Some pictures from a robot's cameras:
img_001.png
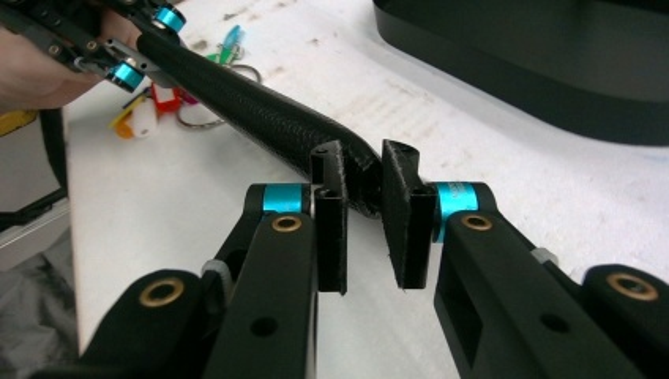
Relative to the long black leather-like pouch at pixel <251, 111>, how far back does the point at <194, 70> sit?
The point at <194, 70> sits 2.5 cm further back.
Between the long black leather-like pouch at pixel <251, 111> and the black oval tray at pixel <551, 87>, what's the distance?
Straight line: 16.3 cm.
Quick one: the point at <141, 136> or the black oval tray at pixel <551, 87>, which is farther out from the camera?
The point at <141, 136> is deeper.
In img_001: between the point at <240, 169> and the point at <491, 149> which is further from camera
The point at <240, 169> is further away.
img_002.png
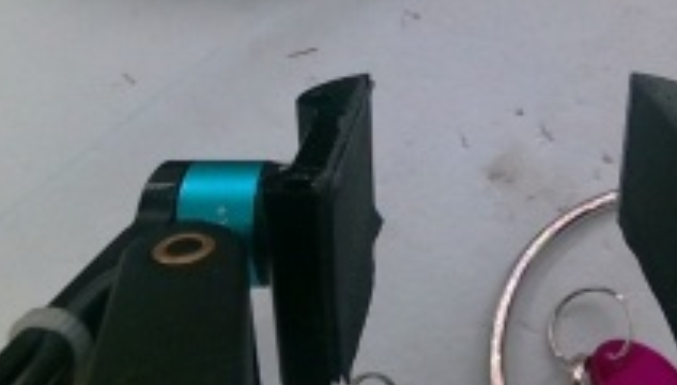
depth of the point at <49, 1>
22.6 cm or so.
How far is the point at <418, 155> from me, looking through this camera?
I'd say 17.3 cm.
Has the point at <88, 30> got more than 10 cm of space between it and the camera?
Yes
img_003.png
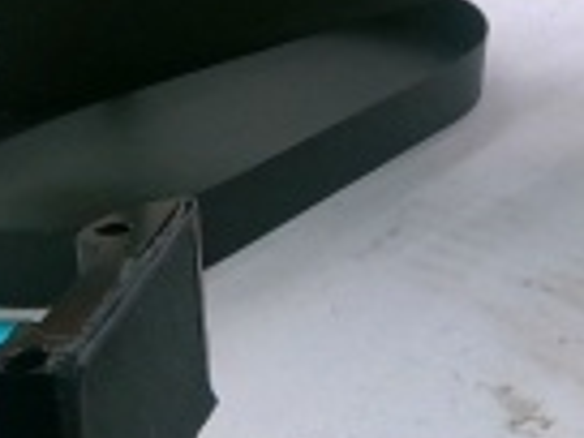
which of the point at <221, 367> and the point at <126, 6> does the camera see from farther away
The point at <126, 6> is the farther one.
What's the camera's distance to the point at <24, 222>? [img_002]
Around 18.2 cm.
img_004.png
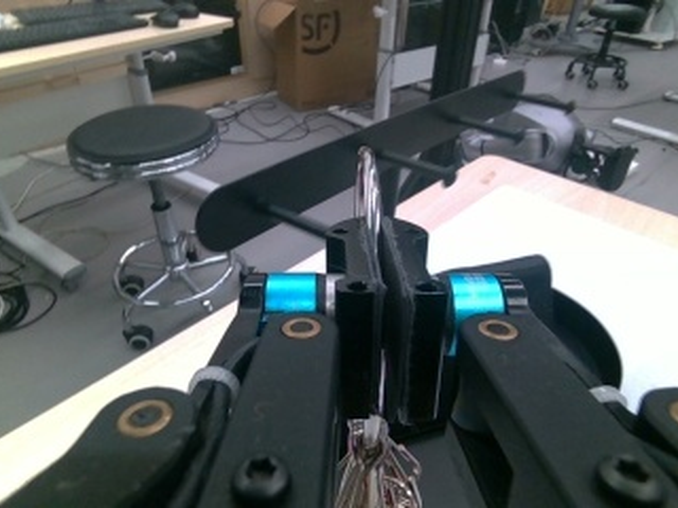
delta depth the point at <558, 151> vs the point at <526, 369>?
Something like 176.6 cm.
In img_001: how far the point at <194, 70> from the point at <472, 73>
About 17.7 cm, straight-line.
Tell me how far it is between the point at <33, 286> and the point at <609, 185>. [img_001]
Estimated: 44.9 cm.
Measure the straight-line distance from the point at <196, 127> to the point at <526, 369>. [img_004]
Around 103.9 cm, point to point.
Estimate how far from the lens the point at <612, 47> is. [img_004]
I'd say 392.7 cm.
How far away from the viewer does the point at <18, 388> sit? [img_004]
106.9 cm.
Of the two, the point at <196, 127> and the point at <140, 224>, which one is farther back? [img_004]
The point at <140, 224> is more distant.
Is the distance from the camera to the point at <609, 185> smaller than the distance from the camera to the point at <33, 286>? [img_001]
Yes
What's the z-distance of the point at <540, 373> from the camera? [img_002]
The camera is 14.0 cm from the point at <540, 373>.
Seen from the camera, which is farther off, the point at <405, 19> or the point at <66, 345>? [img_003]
That's the point at <405, 19>.
